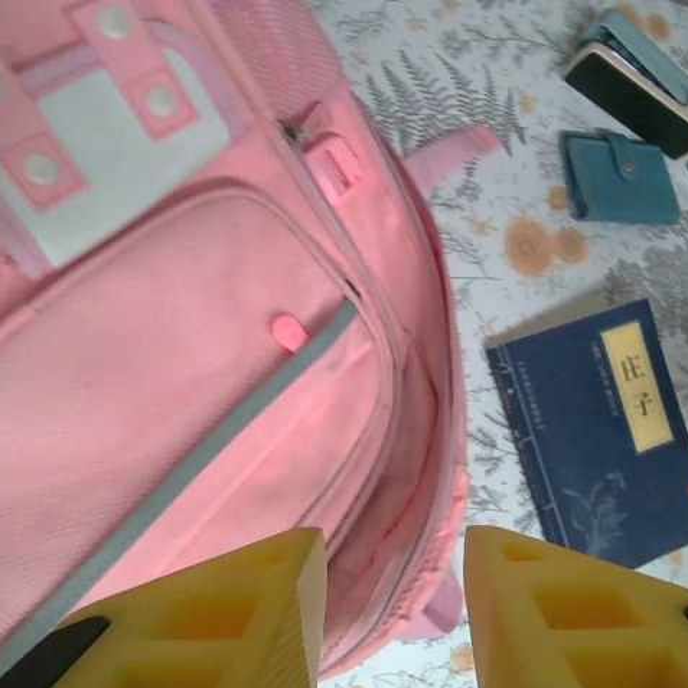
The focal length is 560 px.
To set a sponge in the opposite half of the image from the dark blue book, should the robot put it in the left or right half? left
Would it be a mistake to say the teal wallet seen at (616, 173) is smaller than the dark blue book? no
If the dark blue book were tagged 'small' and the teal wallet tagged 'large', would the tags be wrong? yes
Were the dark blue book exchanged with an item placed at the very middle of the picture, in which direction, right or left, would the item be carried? right
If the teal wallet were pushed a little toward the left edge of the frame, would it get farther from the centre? no
